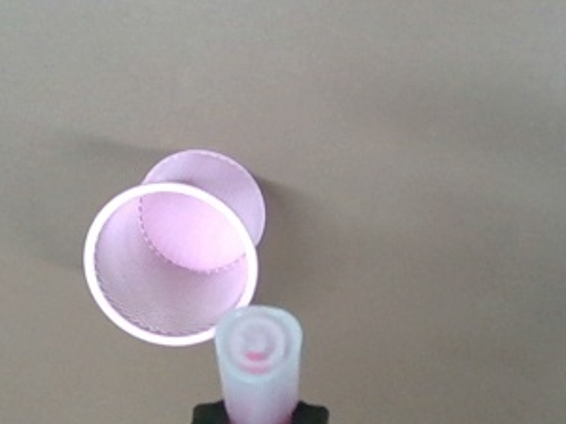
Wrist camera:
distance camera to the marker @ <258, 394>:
14 cm
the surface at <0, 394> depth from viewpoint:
52 cm
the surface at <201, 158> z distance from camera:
45 cm
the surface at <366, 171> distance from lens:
46 cm
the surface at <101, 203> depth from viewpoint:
48 cm
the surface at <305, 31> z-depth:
44 cm
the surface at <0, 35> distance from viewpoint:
45 cm
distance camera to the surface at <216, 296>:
43 cm
